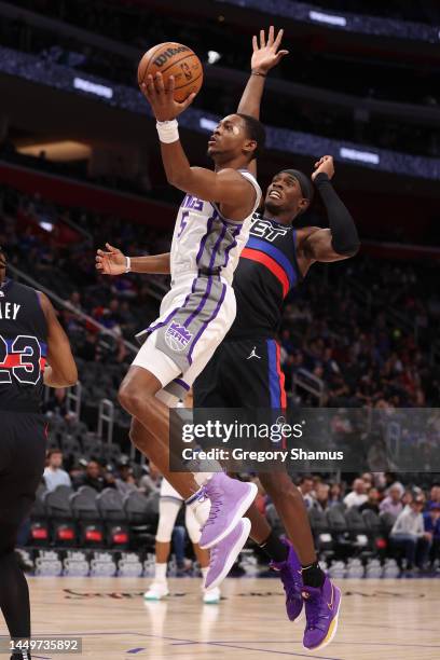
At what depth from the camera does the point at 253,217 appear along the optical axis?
708 centimetres

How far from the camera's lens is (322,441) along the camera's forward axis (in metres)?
20.6

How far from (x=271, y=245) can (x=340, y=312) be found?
2460cm

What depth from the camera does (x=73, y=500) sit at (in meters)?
14.7

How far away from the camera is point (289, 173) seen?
22.8ft

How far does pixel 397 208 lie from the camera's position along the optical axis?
38.3m

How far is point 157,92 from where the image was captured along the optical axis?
522 centimetres

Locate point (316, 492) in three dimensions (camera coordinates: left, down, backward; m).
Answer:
(-1.60, 2.70, -18.23)

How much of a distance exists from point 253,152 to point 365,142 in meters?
28.8

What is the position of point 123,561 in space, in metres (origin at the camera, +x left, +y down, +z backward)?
(1.30, 3.12, -14.80)

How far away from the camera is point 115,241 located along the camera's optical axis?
27.3 metres

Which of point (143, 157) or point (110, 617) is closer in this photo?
point (110, 617)

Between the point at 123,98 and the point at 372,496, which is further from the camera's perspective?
the point at 123,98

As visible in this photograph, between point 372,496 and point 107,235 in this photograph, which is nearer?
point 372,496

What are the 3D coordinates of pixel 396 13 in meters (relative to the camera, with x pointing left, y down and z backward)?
(-5.69, -10.21, -35.41)

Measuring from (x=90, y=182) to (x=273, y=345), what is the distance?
24.3 metres

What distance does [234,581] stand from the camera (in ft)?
48.9

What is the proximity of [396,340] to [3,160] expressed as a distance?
12.3m

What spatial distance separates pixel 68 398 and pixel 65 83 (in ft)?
34.9

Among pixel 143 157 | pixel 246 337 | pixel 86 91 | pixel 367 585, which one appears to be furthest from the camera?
pixel 143 157

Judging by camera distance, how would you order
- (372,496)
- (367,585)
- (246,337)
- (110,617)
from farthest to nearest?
(372,496) → (367,585) → (110,617) → (246,337)

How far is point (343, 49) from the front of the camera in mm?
36031

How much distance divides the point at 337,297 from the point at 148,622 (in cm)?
2392
